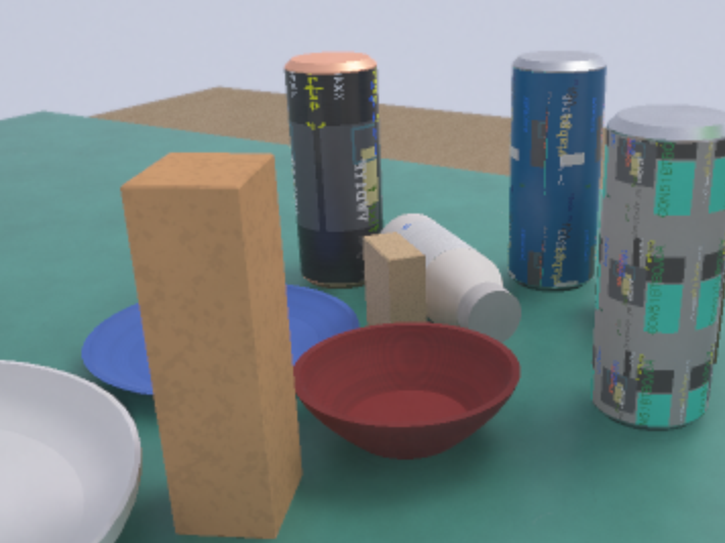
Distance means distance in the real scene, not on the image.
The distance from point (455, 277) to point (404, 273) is 31 millimeters.
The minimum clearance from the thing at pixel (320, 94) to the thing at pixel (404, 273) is 59 millimeters.
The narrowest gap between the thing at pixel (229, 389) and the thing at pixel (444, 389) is 7 millimeters.
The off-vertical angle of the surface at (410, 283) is 0 degrees.
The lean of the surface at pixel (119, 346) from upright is 69 degrees.
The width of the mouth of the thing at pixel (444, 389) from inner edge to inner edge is 92 millimeters.
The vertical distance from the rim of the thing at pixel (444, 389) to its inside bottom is 25 millimeters.
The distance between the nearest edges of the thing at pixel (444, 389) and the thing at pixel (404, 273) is 22 millimeters.
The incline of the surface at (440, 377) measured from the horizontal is 47 degrees.
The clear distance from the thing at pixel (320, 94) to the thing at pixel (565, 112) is 77 millimeters.
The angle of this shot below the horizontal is 21 degrees.
